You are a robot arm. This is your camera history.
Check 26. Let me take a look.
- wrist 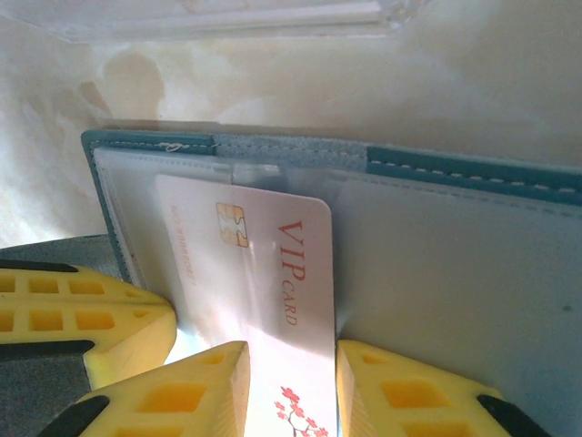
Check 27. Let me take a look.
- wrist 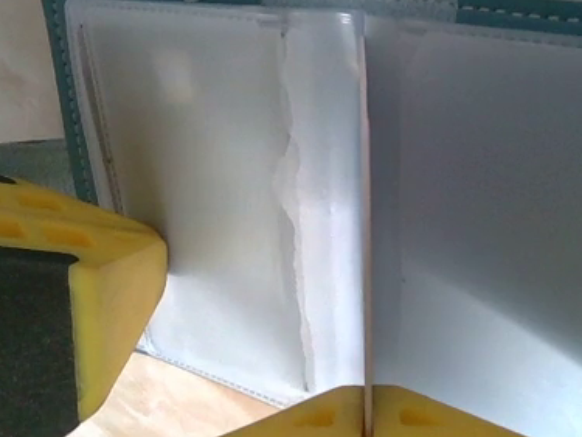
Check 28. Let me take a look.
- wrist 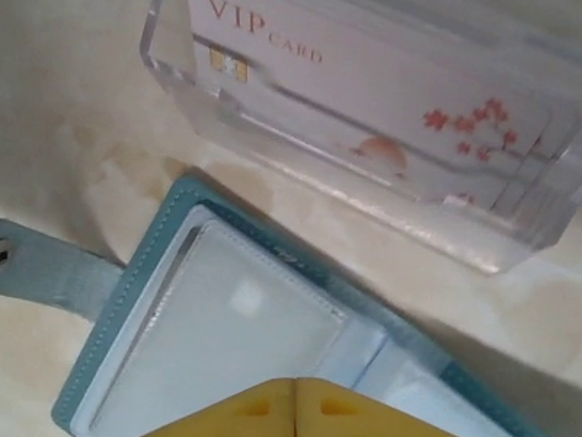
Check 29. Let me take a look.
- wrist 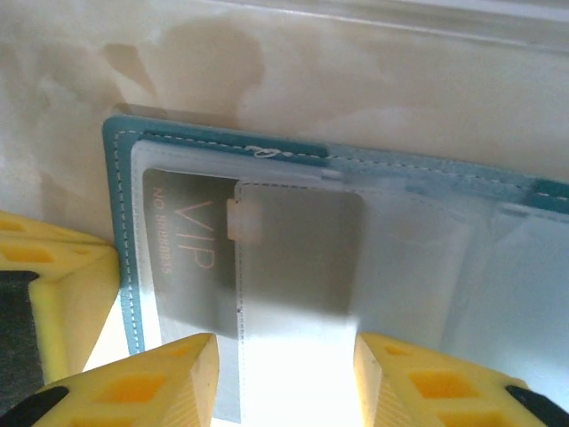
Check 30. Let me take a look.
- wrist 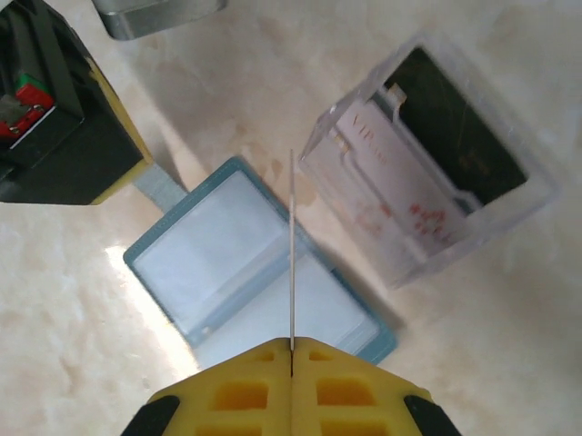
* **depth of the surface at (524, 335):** 8 inches
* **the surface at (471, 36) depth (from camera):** 9 inches
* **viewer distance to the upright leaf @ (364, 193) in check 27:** 5 inches
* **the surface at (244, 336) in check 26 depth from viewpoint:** 4 inches
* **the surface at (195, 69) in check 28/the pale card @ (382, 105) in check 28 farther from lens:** the surface at (195, 69) in check 28
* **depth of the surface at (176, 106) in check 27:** 5 inches
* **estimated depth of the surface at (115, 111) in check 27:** 6 inches
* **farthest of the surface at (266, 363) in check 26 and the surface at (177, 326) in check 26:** the surface at (177, 326) in check 26
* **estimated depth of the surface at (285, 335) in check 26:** 4 inches
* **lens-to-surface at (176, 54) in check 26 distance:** 4 inches
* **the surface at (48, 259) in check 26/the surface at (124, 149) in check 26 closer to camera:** the surface at (124, 149) in check 26
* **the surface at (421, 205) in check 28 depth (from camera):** 6 inches
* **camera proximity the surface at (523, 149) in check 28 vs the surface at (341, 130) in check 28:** the surface at (523, 149) in check 28
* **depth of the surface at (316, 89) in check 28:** 5 inches
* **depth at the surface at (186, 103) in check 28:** 7 inches
